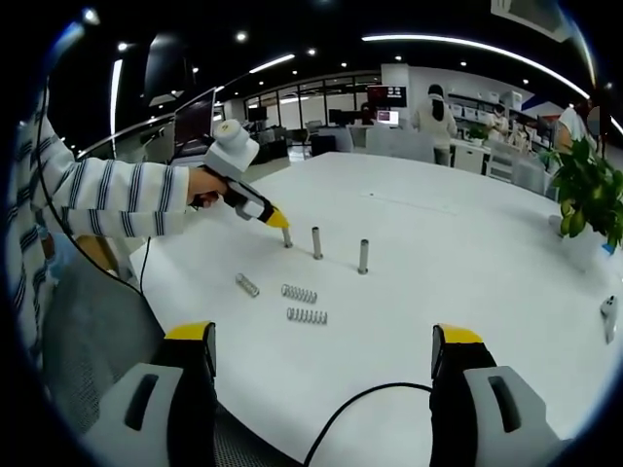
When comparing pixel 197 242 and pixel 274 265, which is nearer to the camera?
pixel 274 265

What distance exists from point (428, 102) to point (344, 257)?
2421 millimetres

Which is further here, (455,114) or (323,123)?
(323,123)

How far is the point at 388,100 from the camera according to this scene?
262.7 centimetres

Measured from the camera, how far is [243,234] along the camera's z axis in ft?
1.46

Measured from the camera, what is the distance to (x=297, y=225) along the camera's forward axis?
18.18 inches

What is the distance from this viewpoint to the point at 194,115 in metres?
0.53

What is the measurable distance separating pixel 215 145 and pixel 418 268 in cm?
36.1

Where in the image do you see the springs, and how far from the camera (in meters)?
(300, 295), 0.285 meters

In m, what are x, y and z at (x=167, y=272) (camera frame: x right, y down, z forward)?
(-0.319, 0.075, 0.342)

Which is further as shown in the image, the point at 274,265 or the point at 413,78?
the point at 413,78

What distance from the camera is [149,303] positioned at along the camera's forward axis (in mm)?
268

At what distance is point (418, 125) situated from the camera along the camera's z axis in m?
2.00

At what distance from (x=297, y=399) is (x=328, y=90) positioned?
6.47 meters

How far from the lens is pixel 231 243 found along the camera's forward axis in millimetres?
417

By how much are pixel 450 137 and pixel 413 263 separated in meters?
2.48

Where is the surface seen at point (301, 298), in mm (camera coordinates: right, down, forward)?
(-26, 86, 281)

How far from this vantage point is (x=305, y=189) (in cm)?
66.1
